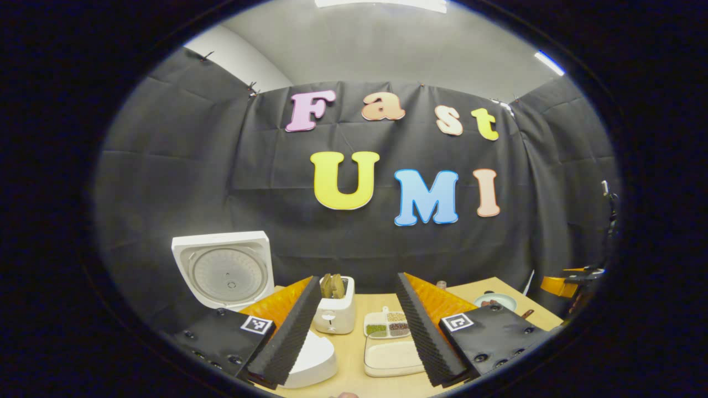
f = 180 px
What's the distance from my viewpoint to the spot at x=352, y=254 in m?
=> 0.858
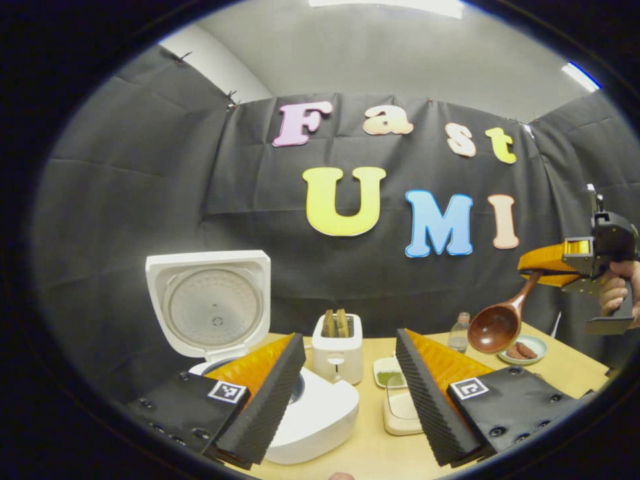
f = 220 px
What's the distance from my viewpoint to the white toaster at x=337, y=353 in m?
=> 0.445
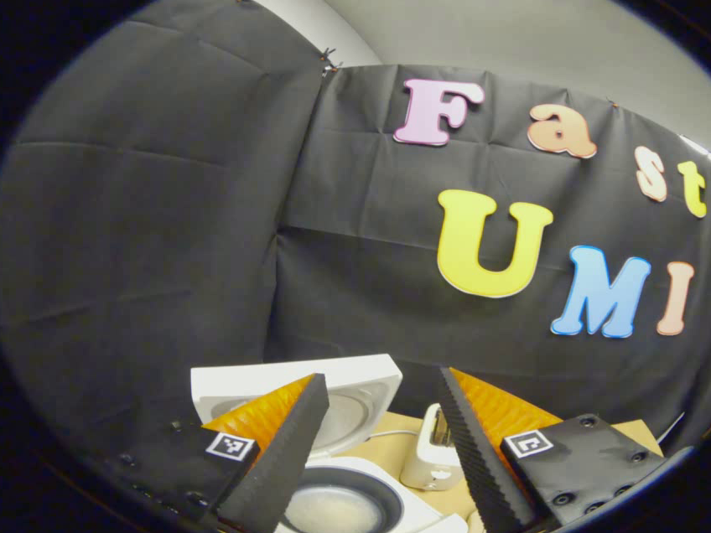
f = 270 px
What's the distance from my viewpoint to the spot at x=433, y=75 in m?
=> 0.718
